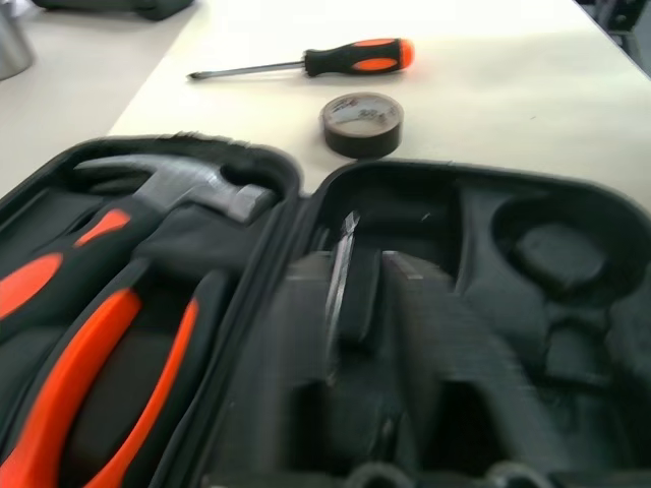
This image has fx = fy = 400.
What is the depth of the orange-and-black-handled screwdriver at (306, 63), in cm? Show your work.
Actual size ≈ 18.4 cm
Endpoints: (188, 75), (413, 53)
Apparent size = √((413 - 188)² + (75 - 53)²) = 226 px
Depth = focal length · actual size / apparent size = 400 · 18.4 / 226 = 32.6 cm
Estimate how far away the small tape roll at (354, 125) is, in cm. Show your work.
Actual size ≈ 4.8 cm
Endpoints: (322, 125), (401, 125)
Apparent size = 401 - 322 = 79 px
Depth = focal length · actual size / apparent size = 400 · 4.8 / 79 = 24.3 cm
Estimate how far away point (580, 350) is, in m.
0.134
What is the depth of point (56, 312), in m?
0.144
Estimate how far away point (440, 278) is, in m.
0.079
